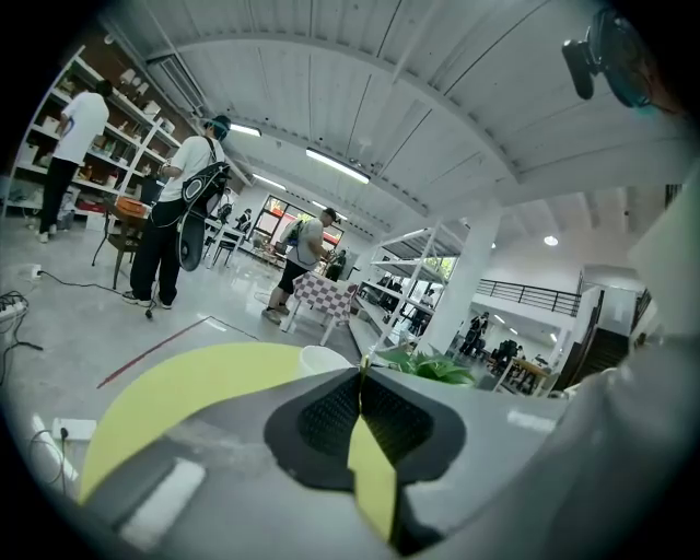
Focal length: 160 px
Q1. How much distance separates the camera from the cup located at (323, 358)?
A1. 0.9 feet

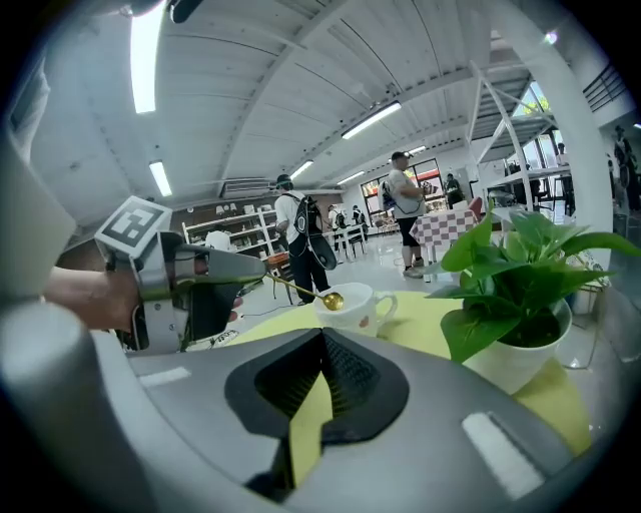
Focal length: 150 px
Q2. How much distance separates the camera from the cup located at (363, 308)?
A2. 0.6 feet

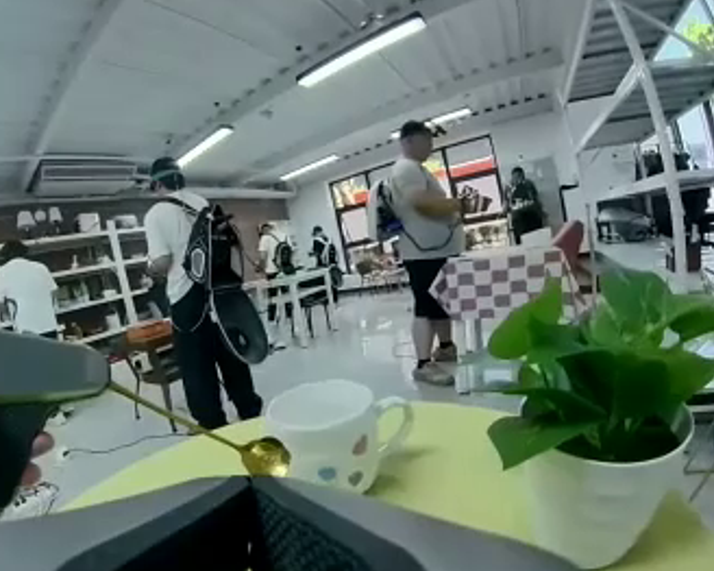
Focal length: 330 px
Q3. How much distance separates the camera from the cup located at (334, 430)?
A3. 0.8 feet

